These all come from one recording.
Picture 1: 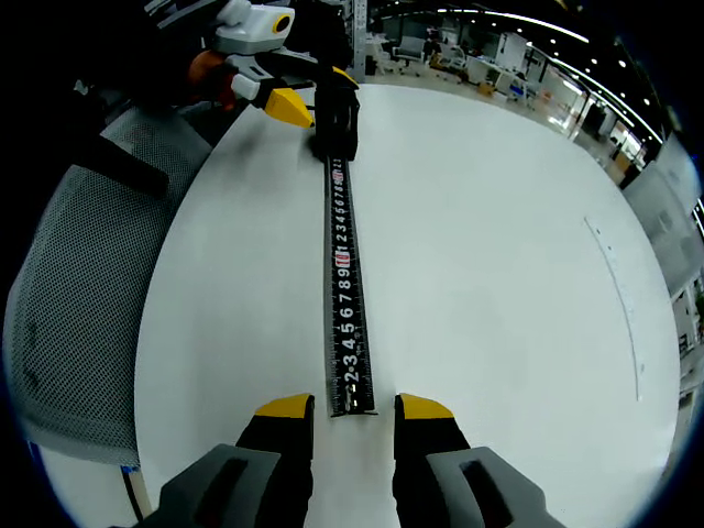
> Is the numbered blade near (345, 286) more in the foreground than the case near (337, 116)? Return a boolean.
true
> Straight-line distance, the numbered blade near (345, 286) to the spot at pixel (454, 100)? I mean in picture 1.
approximately 0.514 meters
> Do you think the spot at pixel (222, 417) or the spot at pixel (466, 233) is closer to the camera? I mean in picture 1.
the spot at pixel (222, 417)
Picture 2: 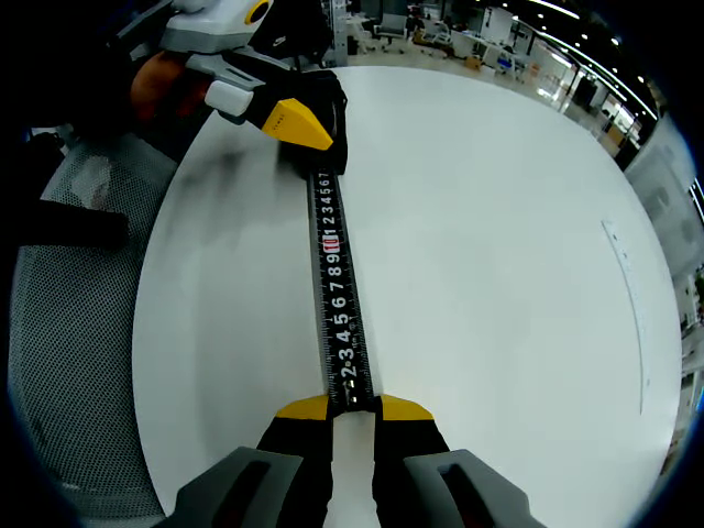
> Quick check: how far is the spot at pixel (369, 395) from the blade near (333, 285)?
approximately 0.063 meters
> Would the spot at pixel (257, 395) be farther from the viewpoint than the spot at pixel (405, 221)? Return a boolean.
false
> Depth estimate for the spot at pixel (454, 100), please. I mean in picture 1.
approximately 0.370 meters
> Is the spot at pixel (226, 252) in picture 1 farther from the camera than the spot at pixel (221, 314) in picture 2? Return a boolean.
true
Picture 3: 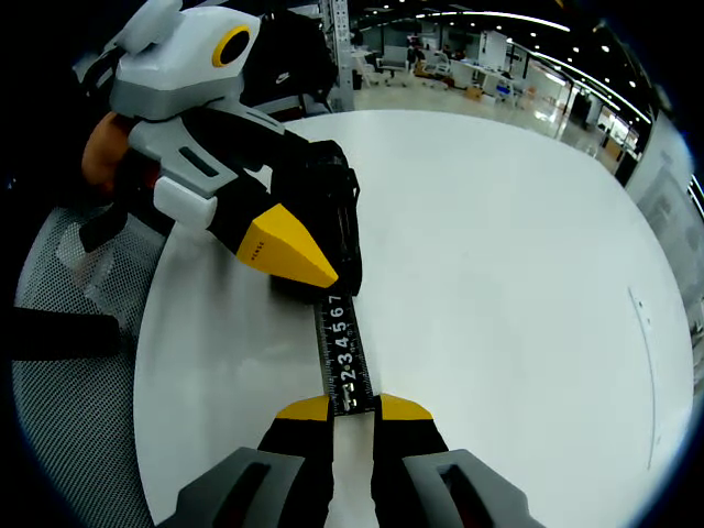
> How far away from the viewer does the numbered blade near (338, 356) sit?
approximately 0.116 meters
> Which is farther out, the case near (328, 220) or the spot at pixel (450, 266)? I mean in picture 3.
the spot at pixel (450, 266)
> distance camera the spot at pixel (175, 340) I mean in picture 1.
approximately 0.144 meters
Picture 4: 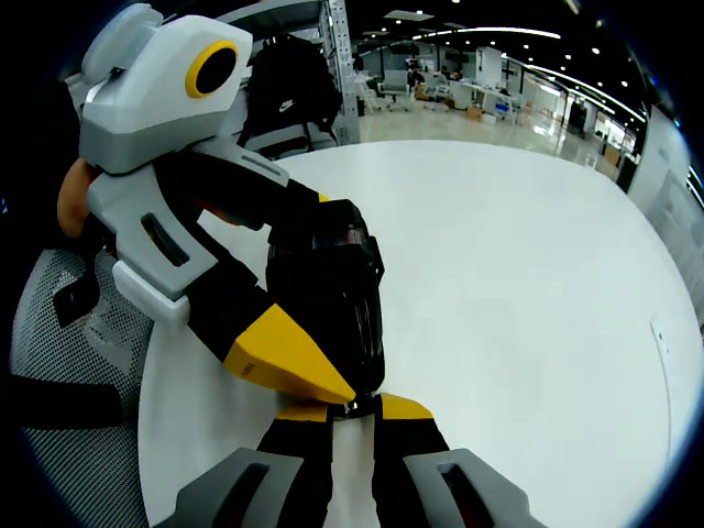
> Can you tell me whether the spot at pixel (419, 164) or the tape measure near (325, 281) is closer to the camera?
the tape measure near (325, 281)
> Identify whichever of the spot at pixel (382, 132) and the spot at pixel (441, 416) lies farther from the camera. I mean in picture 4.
the spot at pixel (382, 132)
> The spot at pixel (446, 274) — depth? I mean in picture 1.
approximately 0.172 meters
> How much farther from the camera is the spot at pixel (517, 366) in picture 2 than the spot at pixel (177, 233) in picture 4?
0.062 meters
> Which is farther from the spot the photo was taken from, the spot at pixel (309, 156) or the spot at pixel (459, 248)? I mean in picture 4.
the spot at pixel (309, 156)
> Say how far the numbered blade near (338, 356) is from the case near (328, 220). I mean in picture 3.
approximately 0.071 meters
